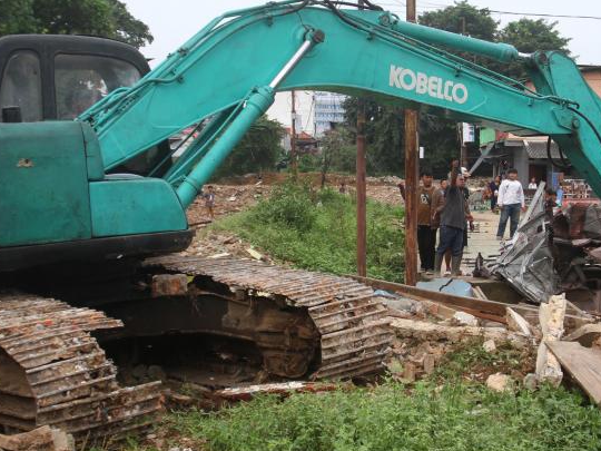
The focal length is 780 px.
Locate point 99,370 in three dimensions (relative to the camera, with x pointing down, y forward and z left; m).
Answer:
(0.70, 3.95, 0.97)

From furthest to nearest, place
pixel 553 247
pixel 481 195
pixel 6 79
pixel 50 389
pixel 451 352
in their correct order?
1. pixel 481 195
2. pixel 553 247
3. pixel 451 352
4. pixel 6 79
5. pixel 50 389

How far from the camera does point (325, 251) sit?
521 inches

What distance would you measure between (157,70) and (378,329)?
2.19m

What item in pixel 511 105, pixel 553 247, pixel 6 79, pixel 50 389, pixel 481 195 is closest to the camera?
pixel 50 389

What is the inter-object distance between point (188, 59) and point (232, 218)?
1037 centimetres

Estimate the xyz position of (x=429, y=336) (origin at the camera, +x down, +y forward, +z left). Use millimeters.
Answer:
(872, 6191, -1016)

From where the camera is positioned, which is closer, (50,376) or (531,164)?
(50,376)

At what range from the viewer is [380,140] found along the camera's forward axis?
120 ft

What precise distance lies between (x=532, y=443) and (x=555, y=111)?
4281mm

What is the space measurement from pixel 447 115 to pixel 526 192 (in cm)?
2280

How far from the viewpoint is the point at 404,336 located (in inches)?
246

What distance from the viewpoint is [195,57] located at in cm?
520

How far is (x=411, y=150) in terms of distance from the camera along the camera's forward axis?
9894 millimetres

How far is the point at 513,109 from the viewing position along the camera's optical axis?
7.06 metres

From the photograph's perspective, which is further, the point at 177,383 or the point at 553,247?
the point at 553,247

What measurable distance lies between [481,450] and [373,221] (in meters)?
13.1

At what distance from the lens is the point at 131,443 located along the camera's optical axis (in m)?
4.08

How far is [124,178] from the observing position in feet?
15.6

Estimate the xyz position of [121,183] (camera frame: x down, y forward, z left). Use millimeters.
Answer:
(-250, 4605, 1027)

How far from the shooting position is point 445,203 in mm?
11439

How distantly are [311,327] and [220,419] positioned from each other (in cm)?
94
